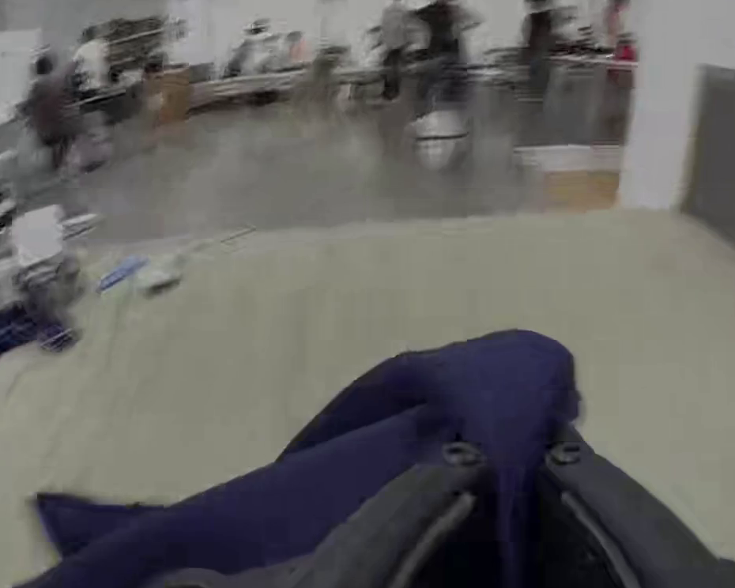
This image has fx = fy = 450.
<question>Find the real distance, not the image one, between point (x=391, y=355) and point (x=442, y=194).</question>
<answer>~225.7 cm</answer>
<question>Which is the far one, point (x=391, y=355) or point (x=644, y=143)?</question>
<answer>point (x=644, y=143)</answer>
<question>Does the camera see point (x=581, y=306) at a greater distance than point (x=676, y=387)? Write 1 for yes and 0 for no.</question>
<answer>1</answer>
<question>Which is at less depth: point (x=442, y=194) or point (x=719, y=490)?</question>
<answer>point (x=719, y=490)</answer>
